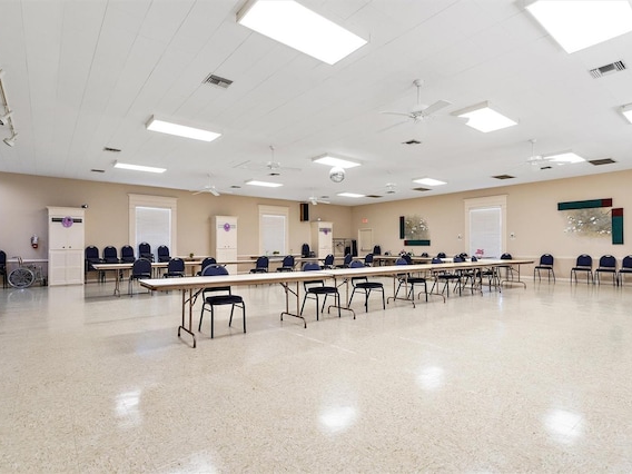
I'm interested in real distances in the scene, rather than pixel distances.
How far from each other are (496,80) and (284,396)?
3.97 m

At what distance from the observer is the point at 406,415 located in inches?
91.5

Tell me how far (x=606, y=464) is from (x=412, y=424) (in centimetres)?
96

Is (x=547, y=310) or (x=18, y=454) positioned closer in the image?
(x=18, y=454)

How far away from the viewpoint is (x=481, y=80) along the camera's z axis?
4067 millimetres

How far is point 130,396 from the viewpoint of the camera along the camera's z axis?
2.65 metres

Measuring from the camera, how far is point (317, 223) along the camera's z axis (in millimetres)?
14743

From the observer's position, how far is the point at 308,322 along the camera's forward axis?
513 cm

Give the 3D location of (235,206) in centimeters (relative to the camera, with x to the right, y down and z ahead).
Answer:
(-290, -110, 1317)

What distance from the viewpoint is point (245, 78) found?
405 centimetres

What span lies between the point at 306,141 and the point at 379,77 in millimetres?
2620

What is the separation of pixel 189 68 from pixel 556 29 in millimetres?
3465

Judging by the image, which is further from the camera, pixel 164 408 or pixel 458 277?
pixel 458 277

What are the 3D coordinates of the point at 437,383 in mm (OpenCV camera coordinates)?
(956, 1147, 2838)

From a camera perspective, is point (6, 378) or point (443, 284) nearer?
point (6, 378)

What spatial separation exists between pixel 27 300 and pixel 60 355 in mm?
4471

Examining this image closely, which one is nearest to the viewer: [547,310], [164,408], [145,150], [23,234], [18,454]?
[18,454]

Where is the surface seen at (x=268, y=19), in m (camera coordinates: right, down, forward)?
(-0.38, -1.74, 2.92)

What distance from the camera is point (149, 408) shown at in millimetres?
2457

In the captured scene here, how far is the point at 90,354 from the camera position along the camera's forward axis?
144 inches

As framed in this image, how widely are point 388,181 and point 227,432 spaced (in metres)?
9.20

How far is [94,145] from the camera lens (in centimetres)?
685

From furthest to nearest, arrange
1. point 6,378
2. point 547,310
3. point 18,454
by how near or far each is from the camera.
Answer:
1. point 547,310
2. point 6,378
3. point 18,454
